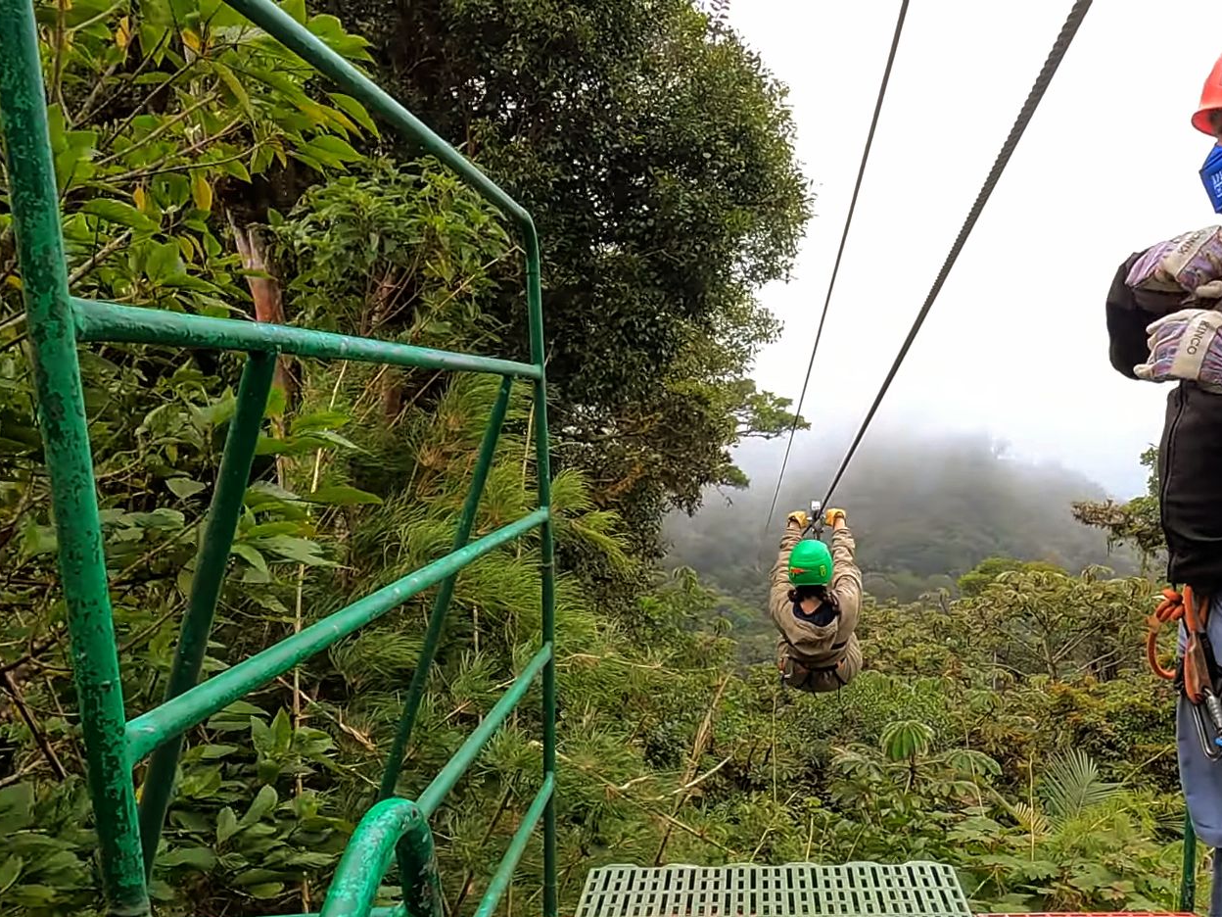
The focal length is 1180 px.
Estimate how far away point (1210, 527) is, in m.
1.899
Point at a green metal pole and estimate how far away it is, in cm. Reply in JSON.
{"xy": [548, 589], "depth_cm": 254.2}
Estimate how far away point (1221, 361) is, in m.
1.744
